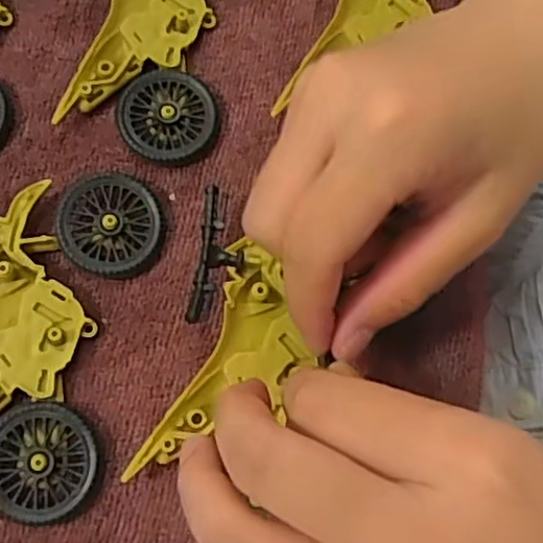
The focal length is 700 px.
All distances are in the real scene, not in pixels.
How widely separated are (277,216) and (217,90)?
10.0 cm

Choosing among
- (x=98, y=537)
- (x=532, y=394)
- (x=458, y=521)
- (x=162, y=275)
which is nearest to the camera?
(x=458, y=521)

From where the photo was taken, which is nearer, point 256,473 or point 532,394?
point 256,473

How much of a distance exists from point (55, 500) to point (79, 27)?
0.18 meters

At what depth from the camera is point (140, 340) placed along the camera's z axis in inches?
9.56

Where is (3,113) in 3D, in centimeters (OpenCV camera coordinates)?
(-10.2, -6.0, 25.6)

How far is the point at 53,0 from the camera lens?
0.902ft

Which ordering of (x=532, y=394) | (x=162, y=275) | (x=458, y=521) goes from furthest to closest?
1. (x=532, y=394)
2. (x=162, y=275)
3. (x=458, y=521)

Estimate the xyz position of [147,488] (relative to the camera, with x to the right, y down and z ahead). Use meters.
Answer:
(-0.041, 0.071, 0.231)

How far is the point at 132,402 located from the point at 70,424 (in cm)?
2.2

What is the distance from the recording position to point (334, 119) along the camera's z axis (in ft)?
0.59

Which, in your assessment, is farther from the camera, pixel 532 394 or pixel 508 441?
pixel 532 394

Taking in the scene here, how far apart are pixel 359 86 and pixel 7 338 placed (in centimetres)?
14.3

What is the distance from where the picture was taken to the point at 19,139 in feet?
0.85

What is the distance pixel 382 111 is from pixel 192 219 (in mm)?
107

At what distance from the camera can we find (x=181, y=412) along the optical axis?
0.755 feet

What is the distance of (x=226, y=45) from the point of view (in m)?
0.28

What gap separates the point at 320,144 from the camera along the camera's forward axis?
18.3 centimetres

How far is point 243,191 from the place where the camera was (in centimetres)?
26.0

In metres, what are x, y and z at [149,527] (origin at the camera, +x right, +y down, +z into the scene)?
(-0.040, 0.083, 0.228)

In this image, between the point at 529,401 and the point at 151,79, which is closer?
the point at 151,79

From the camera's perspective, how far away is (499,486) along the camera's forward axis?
0.15 metres

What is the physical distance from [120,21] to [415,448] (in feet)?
0.65
